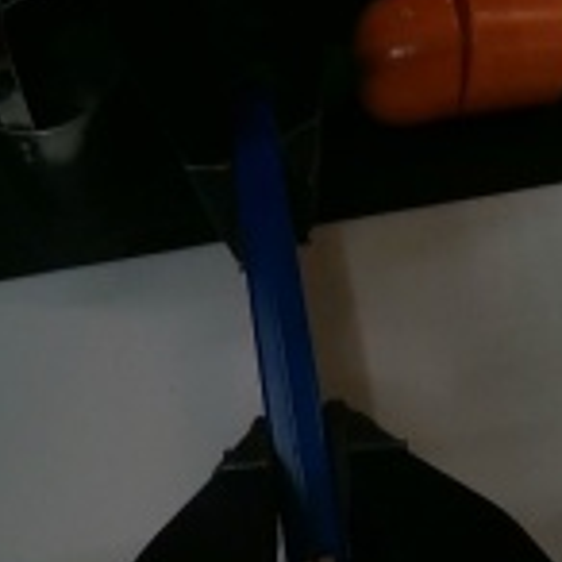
Looking from the camera, how much further away is the surface at [148, 467] than the surface at [298, 406] in inches? Tell me briefly.
Answer:
1.3 inches behind.
Looking from the camera, how much further away is the surface at [552, 5] than the board seen at [32, 440] in inches? Tell me briefly.
Answer:
1.0 inches behind.
What is the depth value of the surface at [198, 329] in inches? Tell me briefly.
Answer:
6.8 inches.
What's the z-distance of the surface at [417, 390] from the camera in inches? Tell me briefly.
Answer:
Depth: 6.3 inches.
